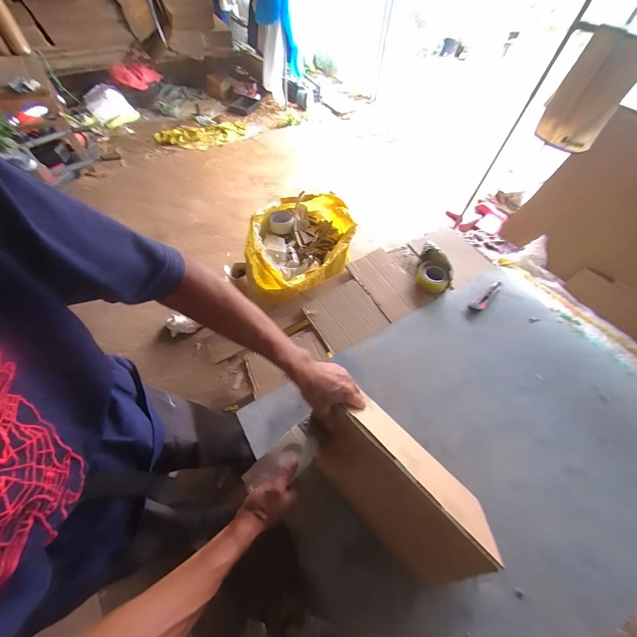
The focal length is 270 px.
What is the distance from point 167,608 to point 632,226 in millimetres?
2374

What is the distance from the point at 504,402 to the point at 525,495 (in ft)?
0.638

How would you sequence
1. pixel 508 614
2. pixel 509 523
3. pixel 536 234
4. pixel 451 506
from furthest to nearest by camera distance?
pixel 536 234
pixel 509 523
pixel 508 614
pixel 451 506

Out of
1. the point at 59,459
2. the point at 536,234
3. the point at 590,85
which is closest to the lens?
the point at 59,459

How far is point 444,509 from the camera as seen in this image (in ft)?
1.359

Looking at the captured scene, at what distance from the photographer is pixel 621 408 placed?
684 mm

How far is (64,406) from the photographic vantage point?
0.278m

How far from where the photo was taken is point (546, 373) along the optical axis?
2.380 ft

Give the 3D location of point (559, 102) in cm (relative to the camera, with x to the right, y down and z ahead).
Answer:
(95.6, -85.6, 108.3)

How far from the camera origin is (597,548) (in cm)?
54.2

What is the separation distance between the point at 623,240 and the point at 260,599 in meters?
2.513

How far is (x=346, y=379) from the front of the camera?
48.4 cm

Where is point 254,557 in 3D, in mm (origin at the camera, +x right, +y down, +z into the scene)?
(-265, 986, 1131)

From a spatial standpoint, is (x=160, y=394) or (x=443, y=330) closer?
(x=160, y=394)

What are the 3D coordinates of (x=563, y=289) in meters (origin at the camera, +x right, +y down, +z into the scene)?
(1.603, -0.192, 1.788)

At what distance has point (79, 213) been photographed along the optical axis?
25.5cm

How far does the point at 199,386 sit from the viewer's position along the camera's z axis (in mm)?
1420

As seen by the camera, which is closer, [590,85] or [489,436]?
[489,436]

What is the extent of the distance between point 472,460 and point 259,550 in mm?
1028

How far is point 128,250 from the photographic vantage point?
0.950ft

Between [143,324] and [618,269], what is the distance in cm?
279.6

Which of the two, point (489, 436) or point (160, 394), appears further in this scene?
point (489, 436)

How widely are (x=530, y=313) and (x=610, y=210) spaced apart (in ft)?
4.443
